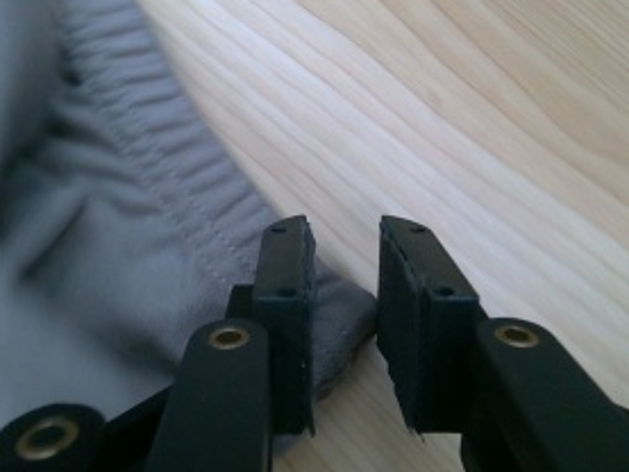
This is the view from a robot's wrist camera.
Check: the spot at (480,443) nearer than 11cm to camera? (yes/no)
yes

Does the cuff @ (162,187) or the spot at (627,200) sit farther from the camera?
the spot at (627,200)

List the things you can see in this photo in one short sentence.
A grey piece of clothing or fabric, a light wood-grain surface and two black gripper jaws are in view.

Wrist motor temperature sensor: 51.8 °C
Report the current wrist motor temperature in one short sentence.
The wrist motor temperature is 51.8 °C.

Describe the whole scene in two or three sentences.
A grey fabric item with a gathered, stitched edge lies on a pale wood-grain surface. Two black gripper jaws reach in from the bottom, with a corner of the fabric between them. The fabric fills the left side, while the right side of the surface is bare.

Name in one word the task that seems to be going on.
Grasping

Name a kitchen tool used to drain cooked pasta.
A colander

